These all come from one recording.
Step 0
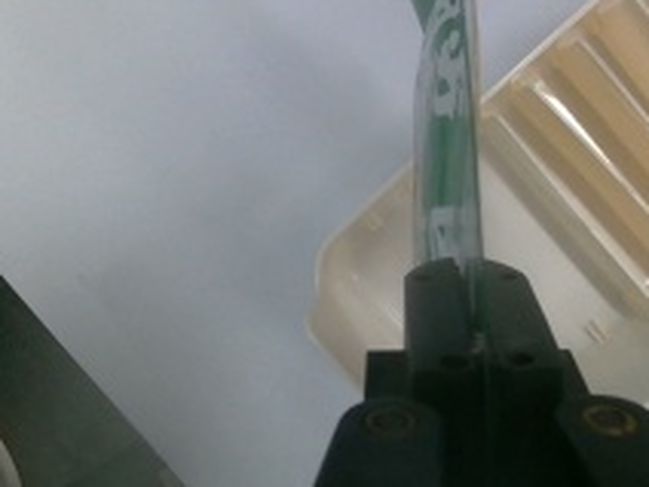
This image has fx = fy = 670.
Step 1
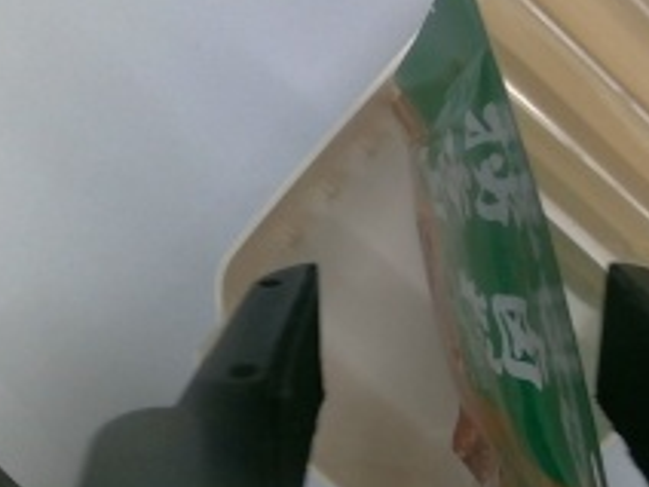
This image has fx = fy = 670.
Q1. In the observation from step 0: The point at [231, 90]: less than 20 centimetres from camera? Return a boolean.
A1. False

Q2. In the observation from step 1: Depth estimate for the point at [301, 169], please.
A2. 25.5 centimetres.

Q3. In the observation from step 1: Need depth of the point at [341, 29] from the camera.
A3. 29.7 centimetres.

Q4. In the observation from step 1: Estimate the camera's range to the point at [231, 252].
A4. 26.1 centimetres.

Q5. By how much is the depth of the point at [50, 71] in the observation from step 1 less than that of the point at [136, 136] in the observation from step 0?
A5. 5.6 centimetres.

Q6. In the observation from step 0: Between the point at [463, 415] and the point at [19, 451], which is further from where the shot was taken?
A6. The point at [19, 451].

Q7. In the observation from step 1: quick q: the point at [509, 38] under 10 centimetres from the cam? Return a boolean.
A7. False

